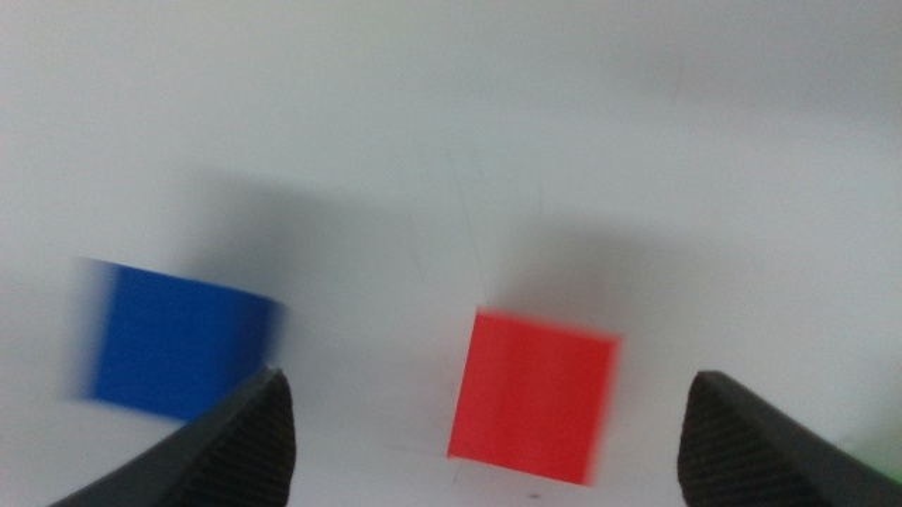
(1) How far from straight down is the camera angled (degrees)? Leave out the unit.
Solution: 6
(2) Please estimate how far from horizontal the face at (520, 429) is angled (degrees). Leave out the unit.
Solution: 1
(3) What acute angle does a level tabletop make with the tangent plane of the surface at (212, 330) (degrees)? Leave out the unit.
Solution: 18
